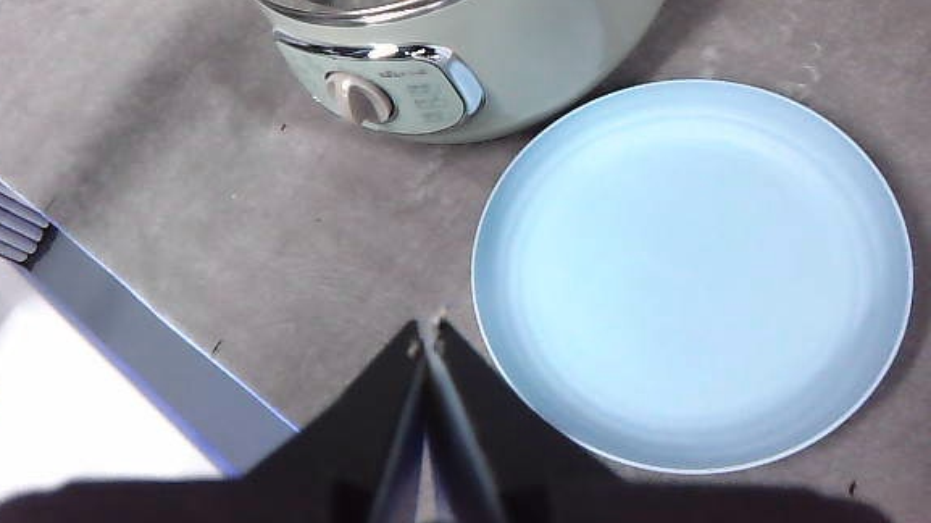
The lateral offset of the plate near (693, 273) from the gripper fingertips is 133 mm to the right.
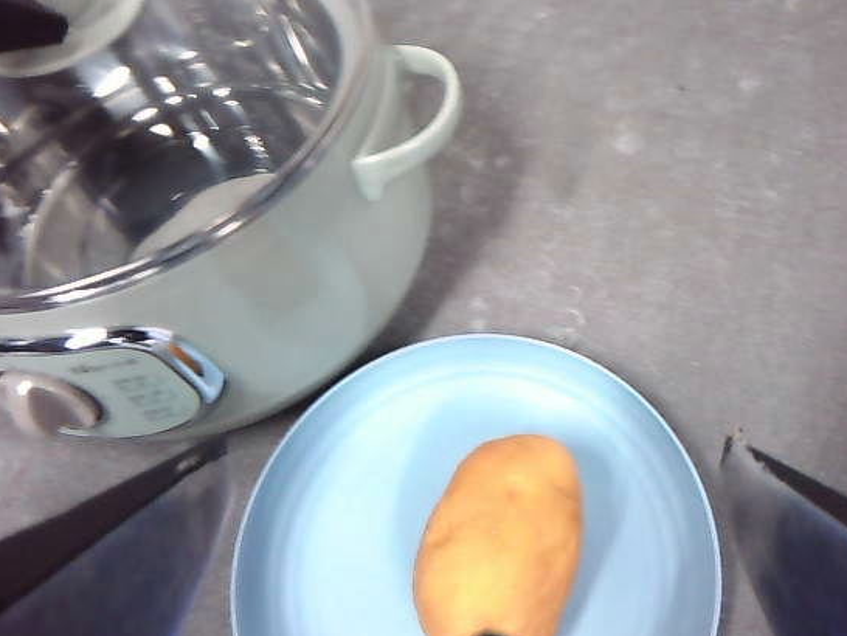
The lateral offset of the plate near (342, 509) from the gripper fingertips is 63 mm to the left.
